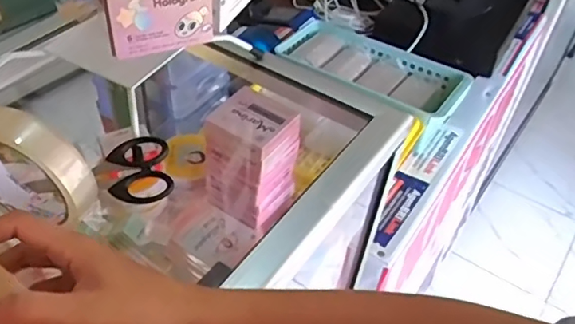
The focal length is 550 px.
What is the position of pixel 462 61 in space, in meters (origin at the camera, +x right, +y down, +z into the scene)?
(0.340, -0.197, 1.086)

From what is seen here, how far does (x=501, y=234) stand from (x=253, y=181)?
52.26 inches

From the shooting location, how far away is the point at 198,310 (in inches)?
12.20

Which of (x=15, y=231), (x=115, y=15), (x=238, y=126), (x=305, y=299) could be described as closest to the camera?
(x=15, y=231)

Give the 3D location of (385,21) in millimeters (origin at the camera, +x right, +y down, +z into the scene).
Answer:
(193, -277, 1093)

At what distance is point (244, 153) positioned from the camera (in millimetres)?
580

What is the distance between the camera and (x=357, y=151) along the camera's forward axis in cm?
56.0

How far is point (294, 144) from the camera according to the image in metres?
0.618

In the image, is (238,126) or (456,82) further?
(456,82)

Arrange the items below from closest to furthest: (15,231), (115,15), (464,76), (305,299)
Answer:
(15,231)
(305,299)
(115,15)
(464,76)

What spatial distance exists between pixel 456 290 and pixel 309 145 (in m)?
1.008

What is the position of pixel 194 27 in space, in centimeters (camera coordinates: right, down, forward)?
(-7.3, -10.4, 42.6)

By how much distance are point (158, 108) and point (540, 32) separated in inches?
31.77

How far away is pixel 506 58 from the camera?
101.5 centimetres

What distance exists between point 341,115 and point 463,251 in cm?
125.9

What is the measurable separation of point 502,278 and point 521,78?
67.9 centimetres

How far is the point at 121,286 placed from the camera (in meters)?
0.296

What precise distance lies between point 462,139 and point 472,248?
0.880 m

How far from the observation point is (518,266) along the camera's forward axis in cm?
163.0

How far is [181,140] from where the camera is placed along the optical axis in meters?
0.719

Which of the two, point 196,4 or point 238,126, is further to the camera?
point 238,126

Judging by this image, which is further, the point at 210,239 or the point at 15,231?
the point at 210,239

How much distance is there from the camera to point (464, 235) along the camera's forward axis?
1.690 metres
